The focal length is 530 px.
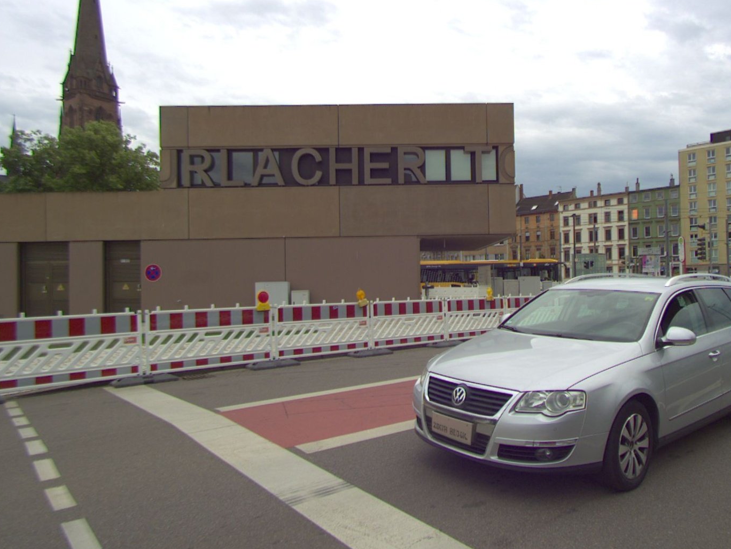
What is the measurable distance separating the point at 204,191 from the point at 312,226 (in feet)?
13.2

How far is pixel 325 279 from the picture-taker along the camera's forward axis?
19.2 m

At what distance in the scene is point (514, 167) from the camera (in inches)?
744

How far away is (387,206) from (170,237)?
7.83 meters

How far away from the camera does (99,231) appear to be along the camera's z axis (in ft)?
64.5

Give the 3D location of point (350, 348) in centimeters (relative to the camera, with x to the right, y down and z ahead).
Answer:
(-28, 142, 1065)

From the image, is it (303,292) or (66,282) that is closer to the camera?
(303,292)

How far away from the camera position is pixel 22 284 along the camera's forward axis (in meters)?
20.1

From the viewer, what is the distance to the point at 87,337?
8.20 m

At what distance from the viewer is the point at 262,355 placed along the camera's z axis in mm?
9553

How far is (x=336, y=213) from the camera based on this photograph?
19.2 metres

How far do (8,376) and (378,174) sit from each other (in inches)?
518

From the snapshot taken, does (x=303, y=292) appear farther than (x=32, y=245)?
No

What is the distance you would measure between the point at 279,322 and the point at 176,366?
1.95 meters

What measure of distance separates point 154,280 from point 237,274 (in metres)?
2.95

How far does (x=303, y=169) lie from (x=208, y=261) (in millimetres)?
4650

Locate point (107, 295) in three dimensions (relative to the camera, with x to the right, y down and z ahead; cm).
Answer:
(-930, 73, 1998)

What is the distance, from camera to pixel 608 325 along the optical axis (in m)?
5.54

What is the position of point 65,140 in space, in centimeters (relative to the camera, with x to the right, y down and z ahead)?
(-3320, -1433, 6175)

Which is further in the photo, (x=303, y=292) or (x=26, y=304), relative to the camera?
(x=26, y=304)

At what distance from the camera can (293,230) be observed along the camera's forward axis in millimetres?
19324
